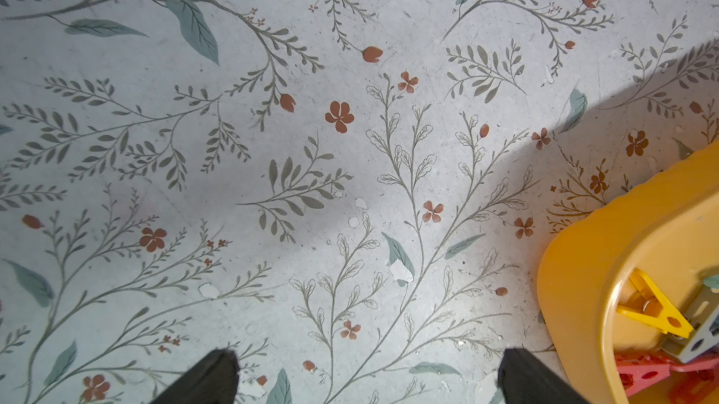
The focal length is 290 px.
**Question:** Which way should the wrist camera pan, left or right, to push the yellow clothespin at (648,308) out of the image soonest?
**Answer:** left

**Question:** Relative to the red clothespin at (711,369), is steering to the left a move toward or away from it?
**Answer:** away from

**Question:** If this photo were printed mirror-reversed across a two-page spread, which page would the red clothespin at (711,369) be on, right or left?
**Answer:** left

